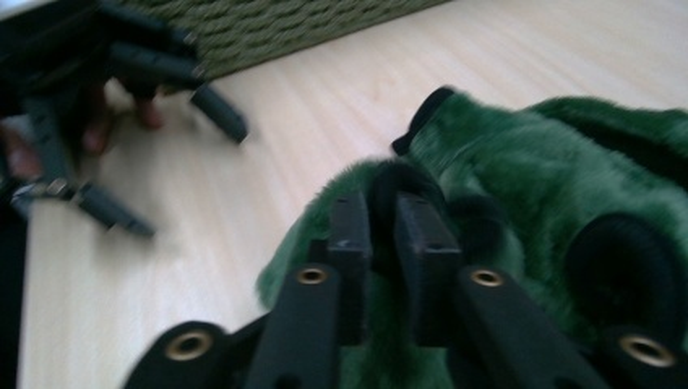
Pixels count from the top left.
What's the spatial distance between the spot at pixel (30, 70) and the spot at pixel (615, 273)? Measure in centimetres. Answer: 26.4 centimetres
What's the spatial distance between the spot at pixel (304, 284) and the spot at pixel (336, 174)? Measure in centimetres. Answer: 15.7 centimetres
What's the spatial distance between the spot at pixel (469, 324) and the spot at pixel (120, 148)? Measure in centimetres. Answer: 26.9 centimetres
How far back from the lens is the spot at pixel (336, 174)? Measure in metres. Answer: 0.220 metres
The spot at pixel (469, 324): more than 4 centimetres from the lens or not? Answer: Yes
